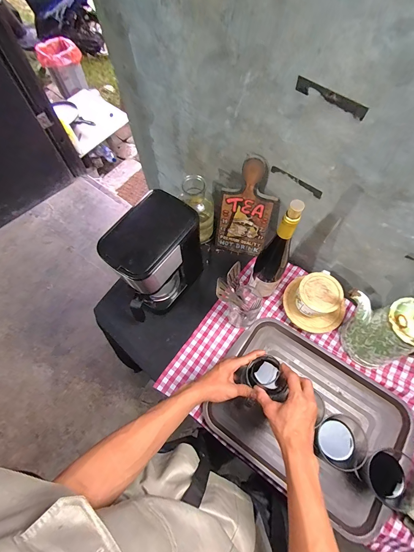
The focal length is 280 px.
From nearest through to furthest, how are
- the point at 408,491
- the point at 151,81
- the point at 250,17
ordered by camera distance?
the point at 250,17 → the point at 408,491 → the point at 151,81

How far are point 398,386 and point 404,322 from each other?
8.83 inches

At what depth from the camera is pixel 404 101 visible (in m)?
0.375

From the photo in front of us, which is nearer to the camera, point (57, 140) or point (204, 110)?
point (204, 110)

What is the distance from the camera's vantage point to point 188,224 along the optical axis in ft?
1.857

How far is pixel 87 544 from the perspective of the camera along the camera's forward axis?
0.798 ft

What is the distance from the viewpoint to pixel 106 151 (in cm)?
222.1

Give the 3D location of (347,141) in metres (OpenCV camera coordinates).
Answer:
(0.236, -0.225, 0.464)

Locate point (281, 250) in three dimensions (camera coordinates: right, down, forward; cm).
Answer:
(15.2, -5.2, 56.7)

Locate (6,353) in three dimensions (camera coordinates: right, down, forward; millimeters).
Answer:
(-944, 364, 1300)

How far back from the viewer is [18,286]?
57.01 inches

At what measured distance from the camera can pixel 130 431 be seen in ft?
1.332

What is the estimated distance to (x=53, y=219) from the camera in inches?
64.58

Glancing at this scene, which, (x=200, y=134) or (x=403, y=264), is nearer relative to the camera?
(x=403, y=264)

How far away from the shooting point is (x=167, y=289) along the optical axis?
0.715m

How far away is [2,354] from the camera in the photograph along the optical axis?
1295 mm

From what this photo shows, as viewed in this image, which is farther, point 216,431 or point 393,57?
point 216,431

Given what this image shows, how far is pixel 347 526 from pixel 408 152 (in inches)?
27.90

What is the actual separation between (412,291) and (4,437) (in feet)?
5.080

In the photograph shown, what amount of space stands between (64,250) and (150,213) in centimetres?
120.5

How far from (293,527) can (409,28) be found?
0.623 metres

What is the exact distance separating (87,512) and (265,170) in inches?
24.99

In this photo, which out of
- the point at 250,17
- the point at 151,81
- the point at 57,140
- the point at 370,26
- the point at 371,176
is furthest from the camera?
the point at 57,140
